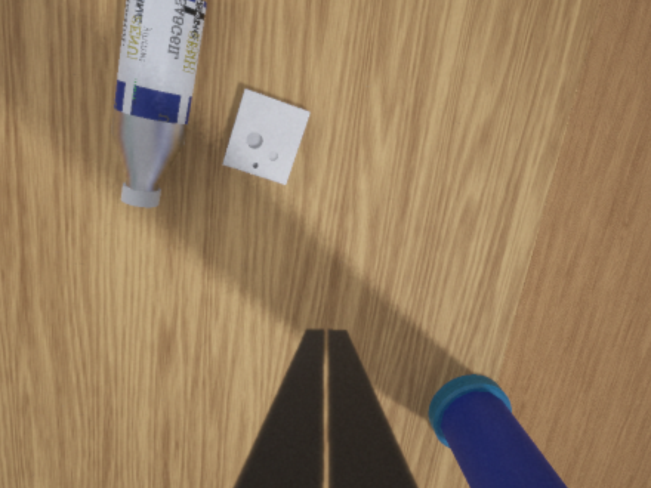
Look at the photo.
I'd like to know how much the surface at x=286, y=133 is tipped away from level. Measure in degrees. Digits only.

0

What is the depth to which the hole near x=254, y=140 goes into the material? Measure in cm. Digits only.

0.7

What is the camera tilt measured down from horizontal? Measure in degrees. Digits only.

70

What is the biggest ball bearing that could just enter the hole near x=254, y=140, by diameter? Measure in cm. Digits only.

1.4

